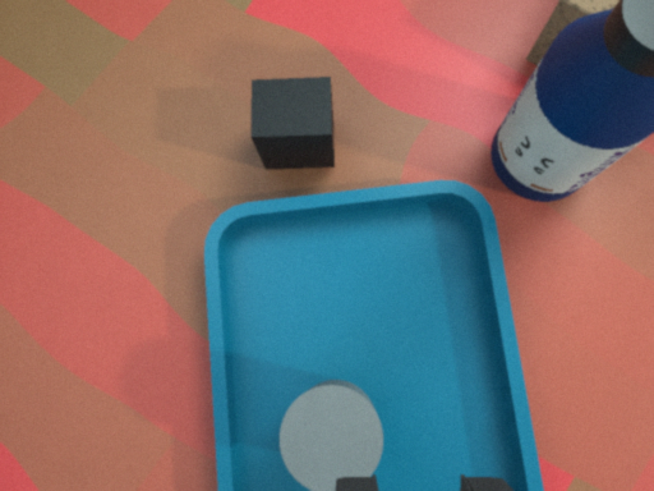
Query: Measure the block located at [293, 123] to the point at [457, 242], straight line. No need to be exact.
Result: 0.10 meters
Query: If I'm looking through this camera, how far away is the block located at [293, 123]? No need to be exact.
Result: 0.25 meters
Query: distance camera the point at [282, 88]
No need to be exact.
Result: 0.25 meters
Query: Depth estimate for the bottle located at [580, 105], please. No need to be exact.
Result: 0.20 meters
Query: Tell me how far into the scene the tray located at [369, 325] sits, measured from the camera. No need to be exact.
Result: 0.27 meters
